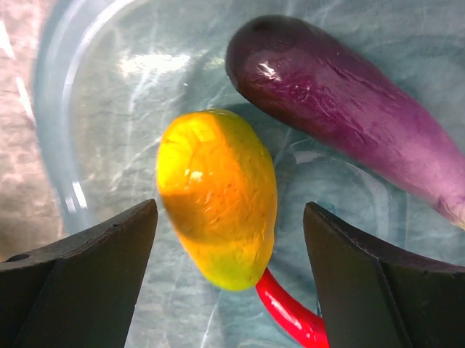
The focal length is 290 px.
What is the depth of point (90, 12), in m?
0.179
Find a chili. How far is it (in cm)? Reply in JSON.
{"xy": [290, 315], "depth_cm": 18.6}
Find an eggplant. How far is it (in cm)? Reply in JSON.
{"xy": [341, 94], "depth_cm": 12.0}
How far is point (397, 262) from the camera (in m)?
0.070
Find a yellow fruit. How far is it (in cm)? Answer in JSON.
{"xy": [211, 181], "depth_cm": 12.6}
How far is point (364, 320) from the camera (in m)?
0.075
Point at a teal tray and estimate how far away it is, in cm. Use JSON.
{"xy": [87, 87], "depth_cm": 19.9}
